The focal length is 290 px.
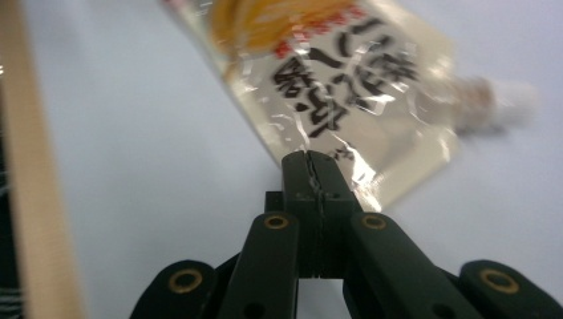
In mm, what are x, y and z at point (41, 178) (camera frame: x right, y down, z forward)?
(-103, 9, 124)

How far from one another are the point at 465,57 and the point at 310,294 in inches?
5.02

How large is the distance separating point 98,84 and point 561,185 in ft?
0.672

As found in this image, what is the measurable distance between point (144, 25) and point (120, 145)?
0.070 meters

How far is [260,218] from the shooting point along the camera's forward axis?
2.92 inches

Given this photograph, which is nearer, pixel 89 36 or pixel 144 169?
pixel 144 169

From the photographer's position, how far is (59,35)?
154 mm

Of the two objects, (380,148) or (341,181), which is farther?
(380,148)

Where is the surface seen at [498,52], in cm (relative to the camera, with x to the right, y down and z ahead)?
(10.4, -5.1, 13.6)

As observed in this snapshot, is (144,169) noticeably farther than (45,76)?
No

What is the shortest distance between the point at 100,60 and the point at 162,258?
0.106 meters

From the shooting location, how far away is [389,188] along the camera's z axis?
0.373ft

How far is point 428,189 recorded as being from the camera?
0.370 feet

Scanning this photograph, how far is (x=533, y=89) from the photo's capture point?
0.128 m

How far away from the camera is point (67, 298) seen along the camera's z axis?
0.347 ft

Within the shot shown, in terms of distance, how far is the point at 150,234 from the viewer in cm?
11.3

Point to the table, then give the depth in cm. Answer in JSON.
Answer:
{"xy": [36, 165], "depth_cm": 12.6}

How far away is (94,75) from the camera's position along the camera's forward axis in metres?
0.143
